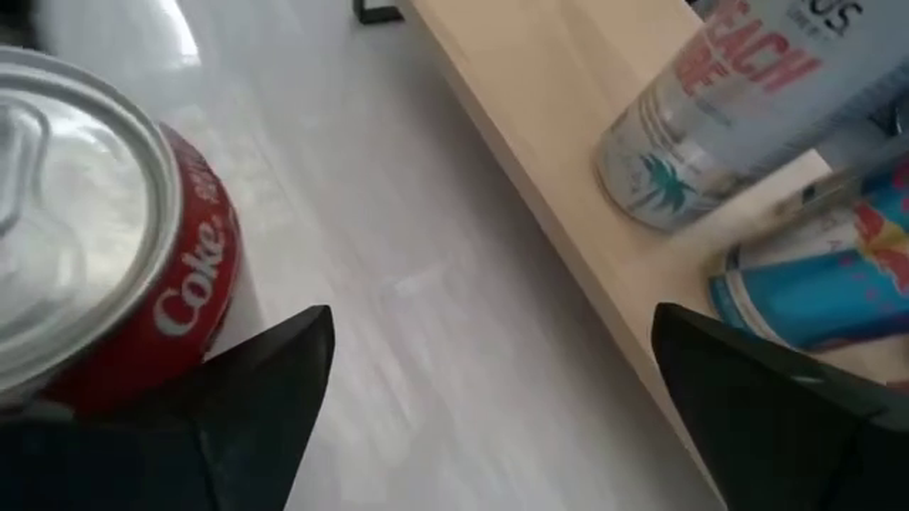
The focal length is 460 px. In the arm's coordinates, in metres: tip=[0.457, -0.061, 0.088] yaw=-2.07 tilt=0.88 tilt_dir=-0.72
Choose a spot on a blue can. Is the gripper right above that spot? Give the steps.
Blue can: at (817, 277)
Going straight down, the gripper lands at: (420, 403)
Gap right in the picture ≈ 0.121 m
Gap up in the picture ≈ 0.032 m
Picture right, in the arm's axes = (cos(yaw), sin(yaw)) = (cos(-2.07), sin(-2.07)) = (-0.479, -0.878)
Picture up, in the arm's axes = (-sin(yaw), cos(yaw)) = (0.878, -0.479)
Move = gap right * picture right + gap up * picture up = 0.121 * (-0.479, -0.878) + 0.032 * (0.878, -0.479) = (-0.030, -0.122) m
Goal = tip + move = (0.457, -0.061) + (-0.030, -0.122) = (0.427, -0.183) m
Length of the move = sqrt((-0.030)^2 + (-0.122)^2) = 0.126 m
Lined up (within 0.02 m)? 0.126 >= 0.02, so no
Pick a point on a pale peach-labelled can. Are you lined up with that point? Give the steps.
Pale peach-labelled can: at (726, 105)
Going straight down, the gripper lands at: (420, 403)
Gap right in the picture ≈ 0.083 m
Gap up in the picture ≈ 0.083 m
Picture right, in the arm's axes = (cos(yaw), sin(yaw)) = (cos(-2.07), sin(-2.07)) = (-0.479, -0.878)
Picture up, in the arm's axes = (-sin(yaw), cos(yaw)) = (0.878, -0.479)
Move = gap right * picture right + gap up * picture up = 0.083 * (-0.479, -0.878) + 0.083 * (0.878, -0.479) = (0.033, -0.113) m
Goal = tip + move = (0.457, -0.061) + (0.033, -0.113) = (0.490, -0.174) m
Length of the move = sqrt(0.033^2 + (-0.113)^2) = 0.118 m
Lined up (within 0.02 m)? 0.118 >= 0.02, so no
